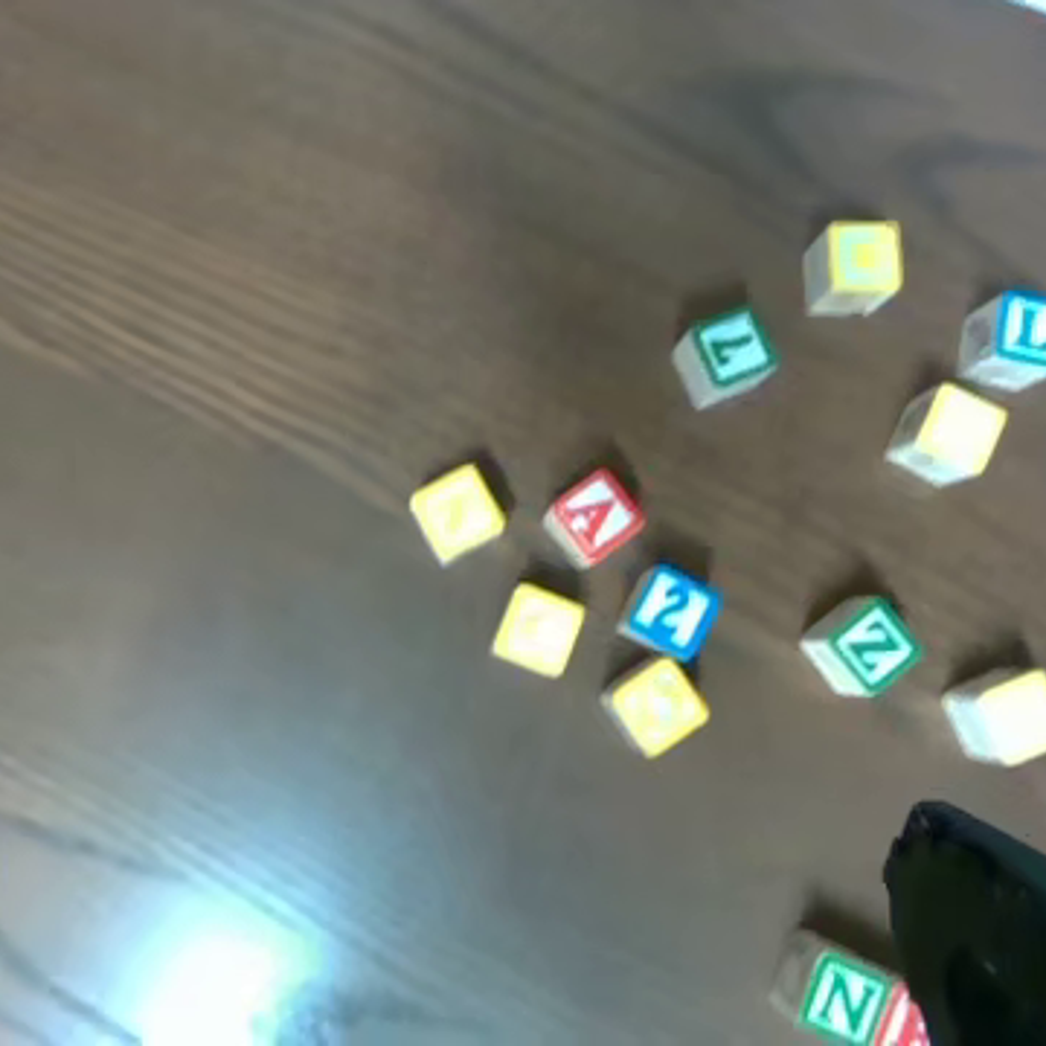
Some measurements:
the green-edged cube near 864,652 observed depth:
38 cm
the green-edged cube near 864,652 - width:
4 cm
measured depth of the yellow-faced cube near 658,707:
38 cm
